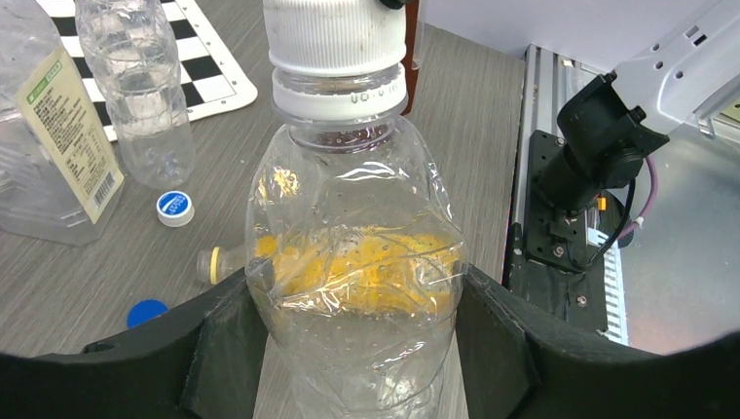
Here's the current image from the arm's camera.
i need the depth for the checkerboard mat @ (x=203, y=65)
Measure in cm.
49.4 cm.
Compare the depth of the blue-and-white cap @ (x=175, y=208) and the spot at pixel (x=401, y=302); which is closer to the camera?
The spot at pixel (x=401, y=302).
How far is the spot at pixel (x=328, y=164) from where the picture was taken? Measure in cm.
9.8 cm.
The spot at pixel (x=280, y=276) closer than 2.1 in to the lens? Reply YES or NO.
NO.
